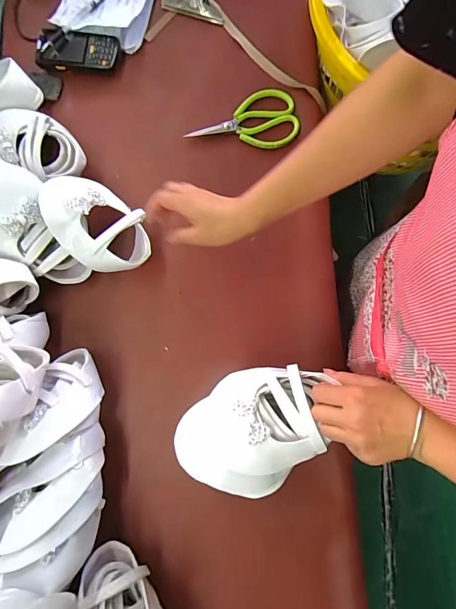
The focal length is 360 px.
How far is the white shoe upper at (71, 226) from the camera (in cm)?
57.1
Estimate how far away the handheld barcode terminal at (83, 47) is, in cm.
66.0
